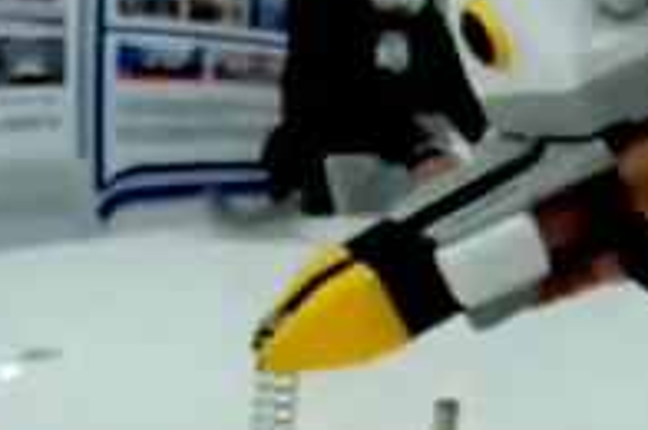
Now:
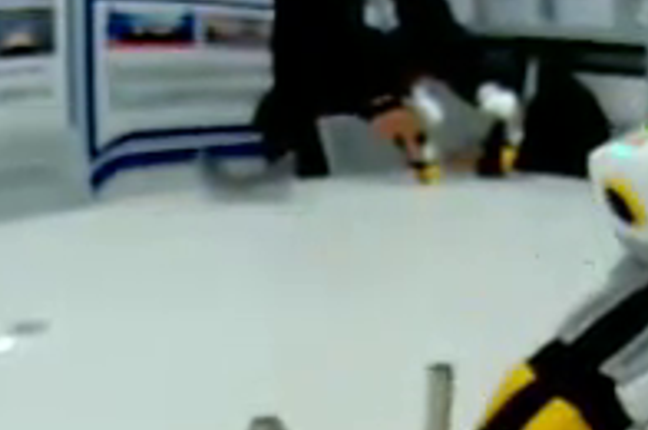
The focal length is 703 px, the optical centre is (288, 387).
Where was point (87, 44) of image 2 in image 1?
[97, 76]
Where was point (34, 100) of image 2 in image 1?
[44, 130]
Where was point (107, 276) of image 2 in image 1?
[115, 306]
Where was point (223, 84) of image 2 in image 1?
[231, 121]
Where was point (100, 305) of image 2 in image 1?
[108, 335]
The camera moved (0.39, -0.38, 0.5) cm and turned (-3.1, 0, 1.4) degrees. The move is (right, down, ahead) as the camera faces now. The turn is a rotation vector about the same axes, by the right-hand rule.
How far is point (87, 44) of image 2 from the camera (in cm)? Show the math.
Match in image 1: (97, 76)
Lens distortion: too large to triangulate
Depth ≈ 210.4 cm
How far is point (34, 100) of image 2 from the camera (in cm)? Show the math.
Match in image 1: (44, 130)
Lens distortion: too large to triangulate
Depth ≈ 205.5 cm
